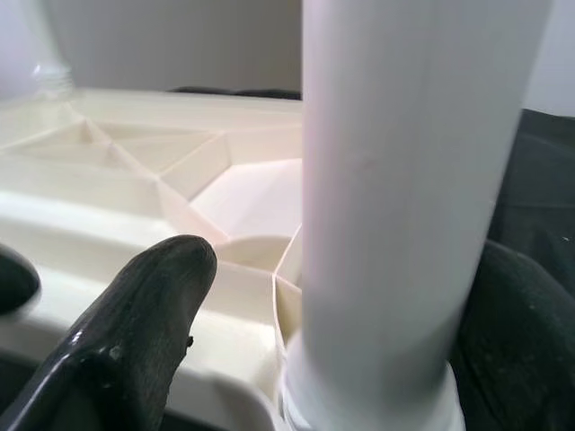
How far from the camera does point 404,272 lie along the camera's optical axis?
2.44 inches

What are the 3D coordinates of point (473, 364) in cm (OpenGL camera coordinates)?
(3.7, -3.0, -7.1)

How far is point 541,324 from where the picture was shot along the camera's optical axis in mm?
61

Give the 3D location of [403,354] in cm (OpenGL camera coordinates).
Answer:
(2.3, -2.8, -7.0)

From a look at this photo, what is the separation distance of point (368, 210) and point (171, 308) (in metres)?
0.042

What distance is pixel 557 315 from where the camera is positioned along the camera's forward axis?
0.060m

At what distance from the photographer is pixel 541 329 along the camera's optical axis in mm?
60

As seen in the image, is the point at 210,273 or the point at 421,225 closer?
the point at 421,225

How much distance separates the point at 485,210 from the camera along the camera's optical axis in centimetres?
6.3

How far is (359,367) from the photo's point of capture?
0.242 feet

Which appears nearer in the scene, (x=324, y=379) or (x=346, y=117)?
(x=346, y=117)

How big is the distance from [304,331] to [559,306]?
0.163 ft

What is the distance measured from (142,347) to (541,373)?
6.6 cm

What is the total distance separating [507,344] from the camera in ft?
0.215

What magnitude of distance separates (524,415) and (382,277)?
0.033 m

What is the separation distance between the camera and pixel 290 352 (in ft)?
0.301

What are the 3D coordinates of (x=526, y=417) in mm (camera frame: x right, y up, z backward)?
(41, -35, -62)

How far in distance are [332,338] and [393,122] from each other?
0.146ft

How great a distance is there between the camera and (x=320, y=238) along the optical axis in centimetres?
6.9

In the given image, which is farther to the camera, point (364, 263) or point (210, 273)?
point (210, 273)
